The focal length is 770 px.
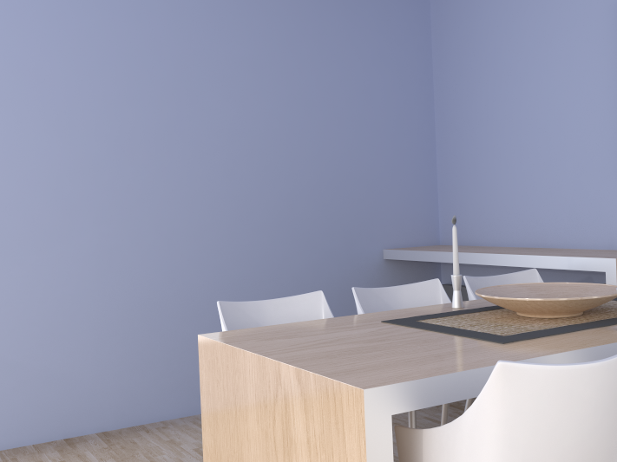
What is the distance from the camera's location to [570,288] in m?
2.75

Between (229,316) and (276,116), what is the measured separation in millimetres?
1985

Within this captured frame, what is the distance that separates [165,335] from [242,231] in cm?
72

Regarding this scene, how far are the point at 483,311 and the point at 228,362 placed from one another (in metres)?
0.96

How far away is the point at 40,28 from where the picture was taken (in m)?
3.92

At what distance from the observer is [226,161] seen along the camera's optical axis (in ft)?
14.4

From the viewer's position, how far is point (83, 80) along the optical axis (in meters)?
4.03

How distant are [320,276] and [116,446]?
61.0 inches

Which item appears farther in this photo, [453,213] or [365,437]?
[453,213]

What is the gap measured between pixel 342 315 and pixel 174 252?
1.14 meters

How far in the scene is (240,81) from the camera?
444 centimetres

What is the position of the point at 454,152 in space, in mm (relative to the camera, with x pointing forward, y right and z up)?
(4950, 947, 513)

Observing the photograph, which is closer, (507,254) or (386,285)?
(507,254)

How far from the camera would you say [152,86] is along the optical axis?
4197mm

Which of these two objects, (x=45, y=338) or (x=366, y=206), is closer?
(x=45, y=338)

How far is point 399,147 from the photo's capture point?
16.3ft

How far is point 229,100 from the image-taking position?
4.41 m

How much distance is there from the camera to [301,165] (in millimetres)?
4631

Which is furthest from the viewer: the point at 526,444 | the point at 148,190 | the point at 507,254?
the point at 148,190

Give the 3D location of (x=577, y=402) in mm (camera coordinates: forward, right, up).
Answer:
(1545, 547, -349)

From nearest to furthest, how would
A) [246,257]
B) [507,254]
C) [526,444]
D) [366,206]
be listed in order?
[526,444]
[507,254]
[246,257]
[366,206]

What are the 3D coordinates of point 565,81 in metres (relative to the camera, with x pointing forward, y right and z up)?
(4.09, 1.39, 0.81)

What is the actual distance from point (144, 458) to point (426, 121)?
2.78 metres
